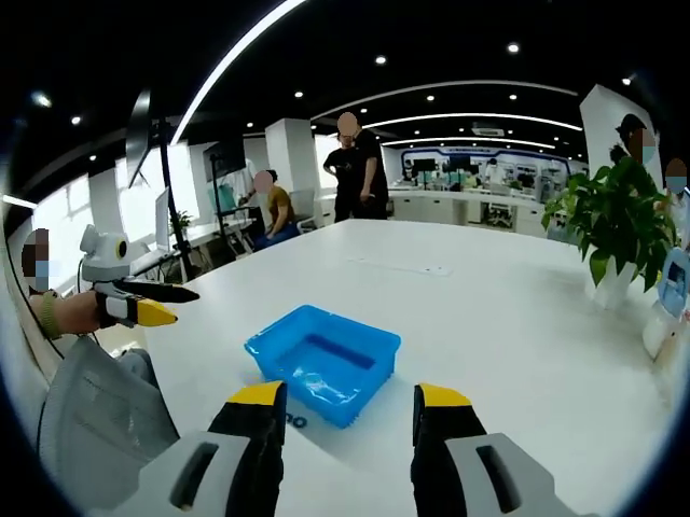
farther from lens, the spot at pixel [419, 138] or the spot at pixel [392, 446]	spot at pixel [419, 138]
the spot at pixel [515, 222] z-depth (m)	1.96
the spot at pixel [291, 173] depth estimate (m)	3.54
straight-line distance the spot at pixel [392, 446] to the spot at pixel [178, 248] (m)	1.01
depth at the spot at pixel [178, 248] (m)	0.77
